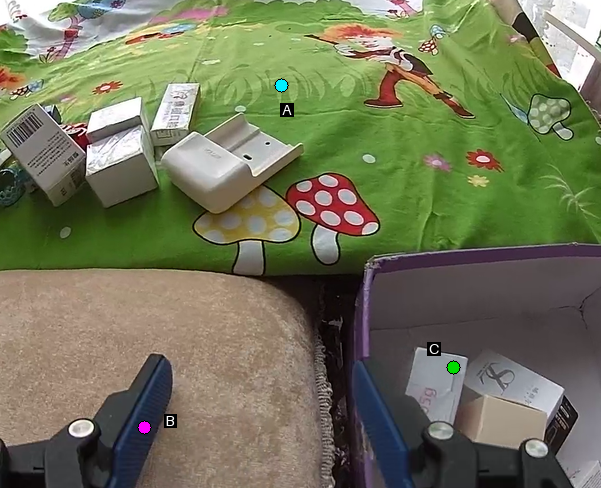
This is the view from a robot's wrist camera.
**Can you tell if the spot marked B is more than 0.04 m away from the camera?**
Yes

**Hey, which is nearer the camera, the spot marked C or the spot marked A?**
Between the spot marked C and the spot marked A, the one that comes first in depth is the spot marked C.

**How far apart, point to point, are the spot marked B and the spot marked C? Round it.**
The actual distance between the spot marked B and the spot marked C is close to 0.16 m.

